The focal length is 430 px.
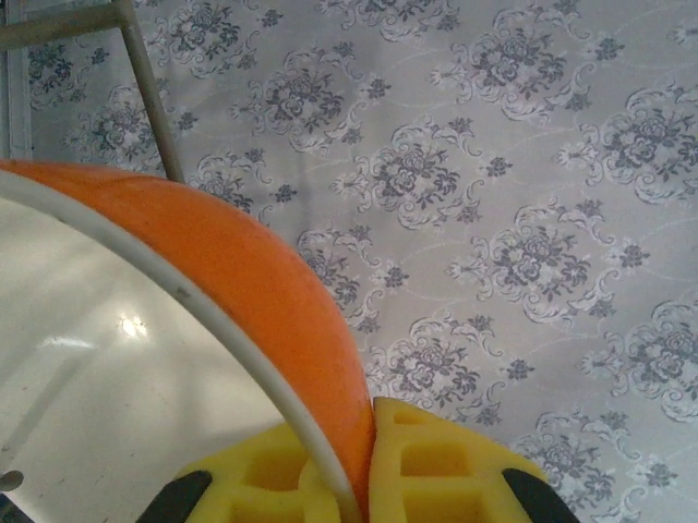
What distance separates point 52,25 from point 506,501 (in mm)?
395

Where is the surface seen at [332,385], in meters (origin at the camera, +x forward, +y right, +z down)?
(0.068, -0.003, 0.020)

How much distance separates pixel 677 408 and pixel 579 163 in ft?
0.457

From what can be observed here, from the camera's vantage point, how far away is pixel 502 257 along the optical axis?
0.242 meters

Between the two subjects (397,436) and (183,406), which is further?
(183,406)

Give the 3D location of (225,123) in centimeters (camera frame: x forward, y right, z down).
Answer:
(27.9, -8.2, -9.1)

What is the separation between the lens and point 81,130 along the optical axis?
298 mm

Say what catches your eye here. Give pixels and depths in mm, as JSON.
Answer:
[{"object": "orange bowl", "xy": [256, 288], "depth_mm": 67}]

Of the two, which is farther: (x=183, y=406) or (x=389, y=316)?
(x=389, y=316)

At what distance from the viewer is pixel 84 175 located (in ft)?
0.220

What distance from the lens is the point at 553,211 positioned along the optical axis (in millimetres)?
237

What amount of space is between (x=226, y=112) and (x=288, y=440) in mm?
253

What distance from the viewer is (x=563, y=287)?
23.5 cm

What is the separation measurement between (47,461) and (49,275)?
0.188ft

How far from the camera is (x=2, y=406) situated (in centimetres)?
11.3

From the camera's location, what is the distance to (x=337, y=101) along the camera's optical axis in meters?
0.264

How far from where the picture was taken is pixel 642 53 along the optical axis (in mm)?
230

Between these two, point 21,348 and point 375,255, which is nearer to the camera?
point 21,348
